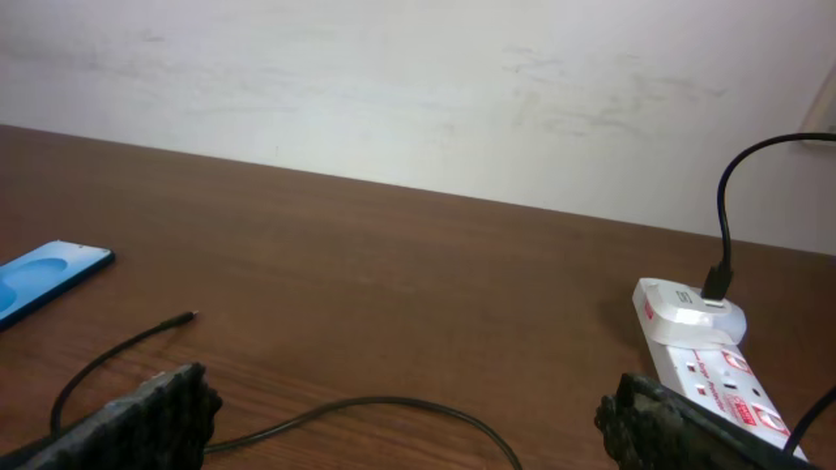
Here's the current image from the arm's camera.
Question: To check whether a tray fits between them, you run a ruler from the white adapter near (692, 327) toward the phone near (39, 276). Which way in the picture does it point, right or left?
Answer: left

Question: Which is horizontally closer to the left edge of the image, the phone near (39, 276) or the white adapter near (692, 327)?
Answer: the phone

